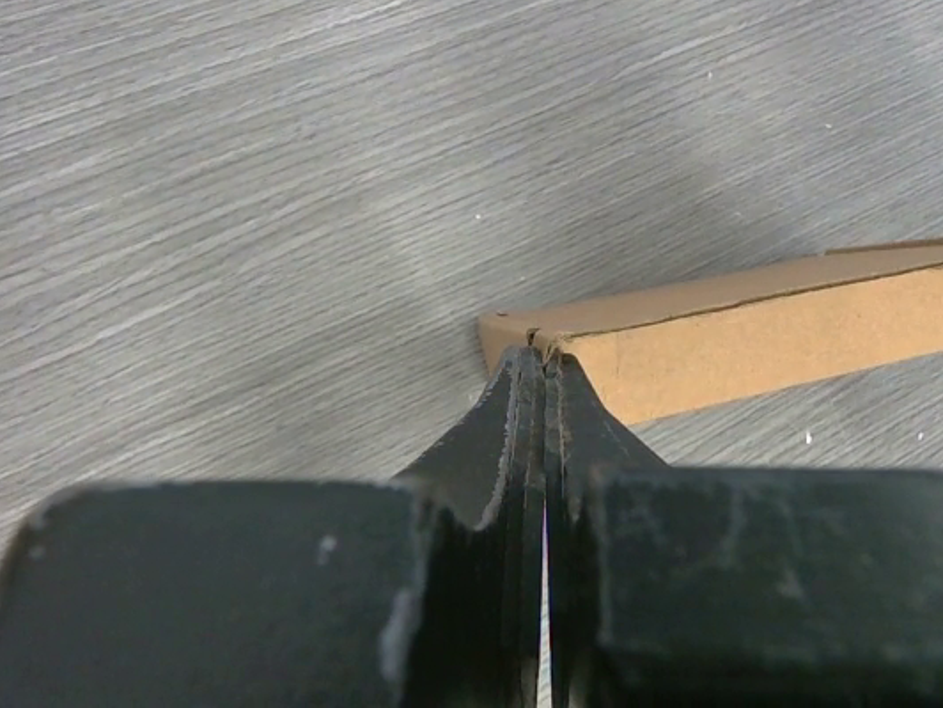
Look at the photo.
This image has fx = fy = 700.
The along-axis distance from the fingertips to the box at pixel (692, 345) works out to 10 mm.
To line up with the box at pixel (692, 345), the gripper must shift right.
